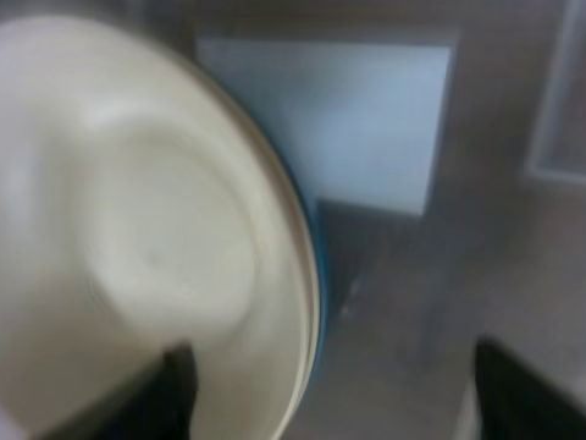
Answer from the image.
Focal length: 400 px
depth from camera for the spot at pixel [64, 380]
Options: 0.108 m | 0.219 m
0.219 m
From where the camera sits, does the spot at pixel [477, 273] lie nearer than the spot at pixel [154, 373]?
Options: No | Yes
No
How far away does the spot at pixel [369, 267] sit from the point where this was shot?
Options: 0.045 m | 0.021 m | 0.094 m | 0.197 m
0.197 m
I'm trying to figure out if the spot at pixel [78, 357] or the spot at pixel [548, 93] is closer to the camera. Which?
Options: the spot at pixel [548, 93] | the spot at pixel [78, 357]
the spot at pixel [548, 93]
